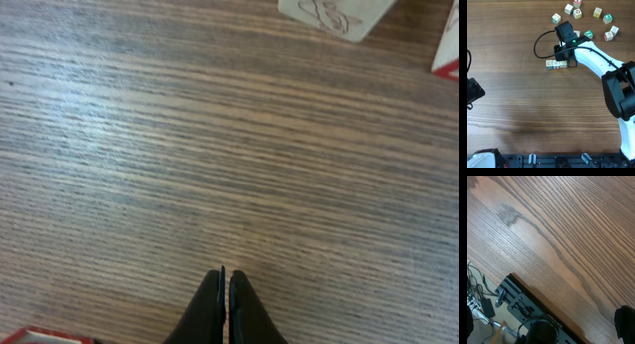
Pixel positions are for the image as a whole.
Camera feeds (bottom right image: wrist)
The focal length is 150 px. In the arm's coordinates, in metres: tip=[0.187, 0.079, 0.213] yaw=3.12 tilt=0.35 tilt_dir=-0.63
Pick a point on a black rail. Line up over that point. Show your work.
Black rail: at (532, 311)
Going straight down, the gripper lands at: (579, 250)
Gap right in the image ≈ -0.095 m
Gap up in the image ≈ -0.146 m
Image right, in the arm's axes = (cos(yaw), sin(yaw)) = (cos(3.12), sin(3.12)) = (-1.000, 0.022)
Image up, in the arm's axes = (-sin(yaw), cos(yaw)) = (-0.022, -1.000)
Move = gap right · image right + gap up · image up = -0.095 · (-1.000, 0.022) + (-0.146) · (-0.022, -1.000) = (0.098, 0.144) m
Target = tip + move = (0.187, 0.079) + (0.098, 0.144) = (0.285, 0.223) m
Distance to move = √(0.098² + 0.144²) = 0.174 m
Lined up to begin with (within 0.02 m)? 0.174 ≥ 0.02, so no
